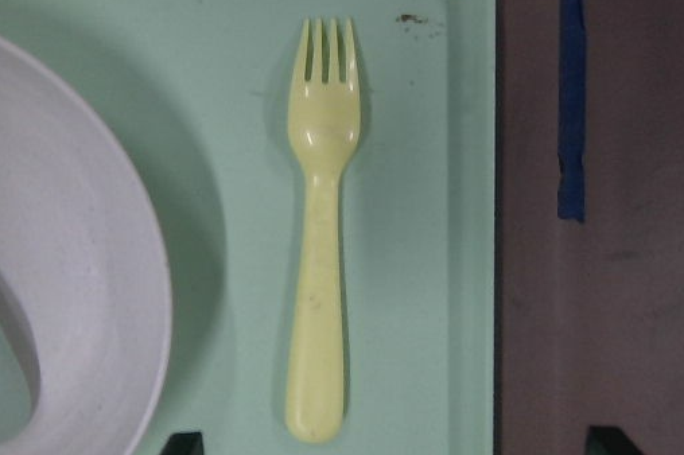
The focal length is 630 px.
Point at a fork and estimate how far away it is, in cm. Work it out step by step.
Position in the image: (323, 259)
Opposite edges: (322, 442), (324, 22)
Span in the image = √((324 - 322)² + (442 - 22)²) = 420 px
Physical span ≈ 15.8 cm
Depth = focal length × physical span / span in the image = 630 × 15.8 / 420 = 23.7 cm
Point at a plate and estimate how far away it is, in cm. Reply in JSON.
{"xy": [73, 273], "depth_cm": 22.9}
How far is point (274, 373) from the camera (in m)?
0.240
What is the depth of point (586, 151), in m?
0.237
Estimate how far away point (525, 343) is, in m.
0.244
